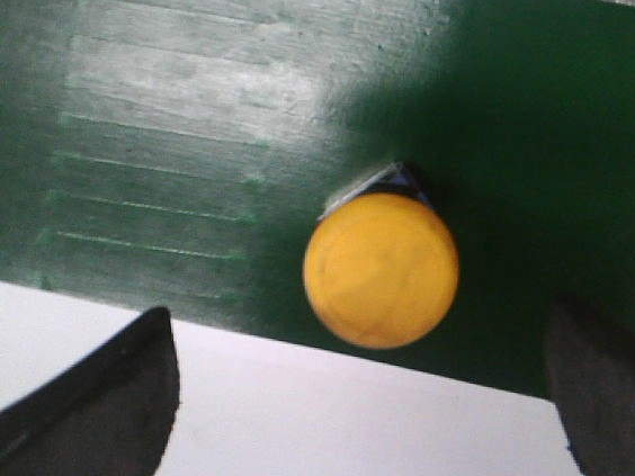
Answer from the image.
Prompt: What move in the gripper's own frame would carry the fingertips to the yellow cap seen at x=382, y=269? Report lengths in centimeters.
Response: right 0.3, up 0.8, forward 1.9

